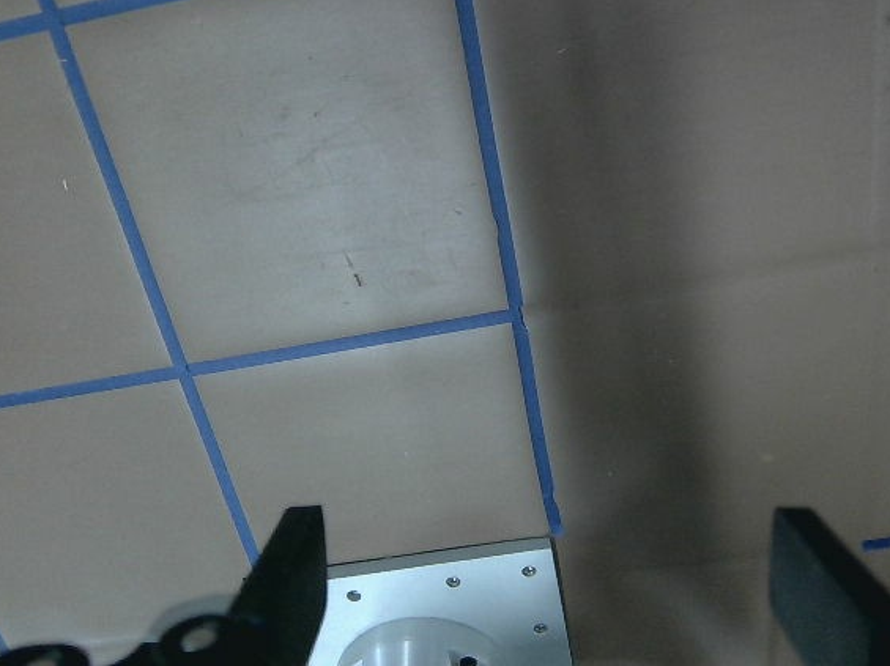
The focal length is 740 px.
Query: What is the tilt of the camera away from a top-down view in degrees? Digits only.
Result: 26
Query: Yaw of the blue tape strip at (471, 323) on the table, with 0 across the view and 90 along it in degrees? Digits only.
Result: 12
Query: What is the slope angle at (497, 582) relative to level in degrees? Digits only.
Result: 1
